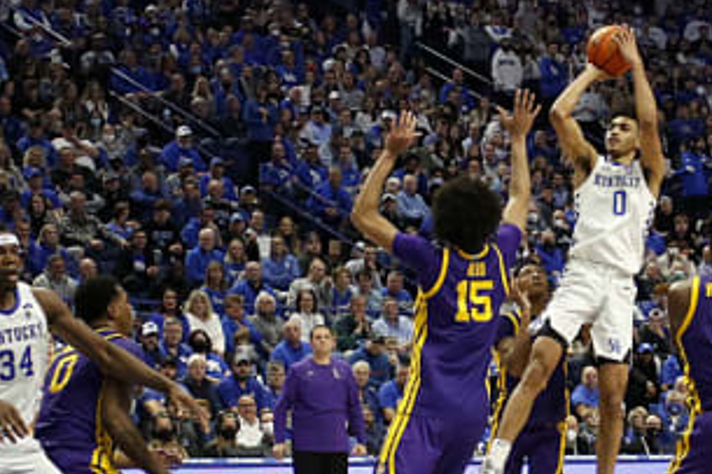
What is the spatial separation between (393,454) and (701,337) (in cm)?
191

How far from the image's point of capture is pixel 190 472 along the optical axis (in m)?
15.9

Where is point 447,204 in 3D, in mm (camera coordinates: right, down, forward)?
(422, -151, 8234)

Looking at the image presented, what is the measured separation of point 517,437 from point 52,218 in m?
9.25

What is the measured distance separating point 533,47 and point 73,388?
2037cm

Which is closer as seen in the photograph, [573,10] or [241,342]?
[241,342]

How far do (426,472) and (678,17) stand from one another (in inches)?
959

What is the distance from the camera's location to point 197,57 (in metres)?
22.9

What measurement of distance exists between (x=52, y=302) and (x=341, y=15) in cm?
1990

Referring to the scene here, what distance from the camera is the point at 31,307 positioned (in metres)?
7.50

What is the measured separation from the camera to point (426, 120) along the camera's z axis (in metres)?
24.2

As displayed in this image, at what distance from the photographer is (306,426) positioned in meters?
15.1

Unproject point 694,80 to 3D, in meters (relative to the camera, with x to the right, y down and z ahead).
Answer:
(5.55, -2.56, 29.18)

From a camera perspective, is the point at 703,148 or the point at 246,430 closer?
the point at 246,430

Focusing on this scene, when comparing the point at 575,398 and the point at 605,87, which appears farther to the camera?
the point at 605,87

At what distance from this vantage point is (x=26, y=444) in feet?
24.7

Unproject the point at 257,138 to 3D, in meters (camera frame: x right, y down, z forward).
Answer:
(-1.24, -1.24, 22.39)

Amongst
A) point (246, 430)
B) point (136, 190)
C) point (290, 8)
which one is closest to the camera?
point (246, 430)

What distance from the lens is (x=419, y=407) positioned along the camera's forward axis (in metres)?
8.06

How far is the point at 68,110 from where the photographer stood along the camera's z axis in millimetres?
20337

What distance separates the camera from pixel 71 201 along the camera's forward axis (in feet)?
58.8

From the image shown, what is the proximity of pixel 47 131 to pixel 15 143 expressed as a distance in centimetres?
40

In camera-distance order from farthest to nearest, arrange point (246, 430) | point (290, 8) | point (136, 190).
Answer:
point (290, 8) > point (136, 190) > point (246, 430)
